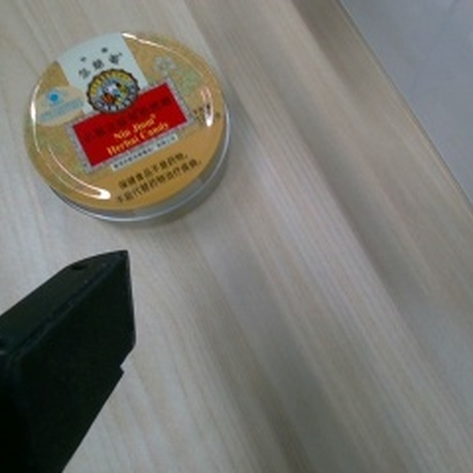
I'm curious how wide the round candy tin at pixel x=127, y=125 is. In cm, please. No need to be exact.
Answer:
It's about 7 cm across.
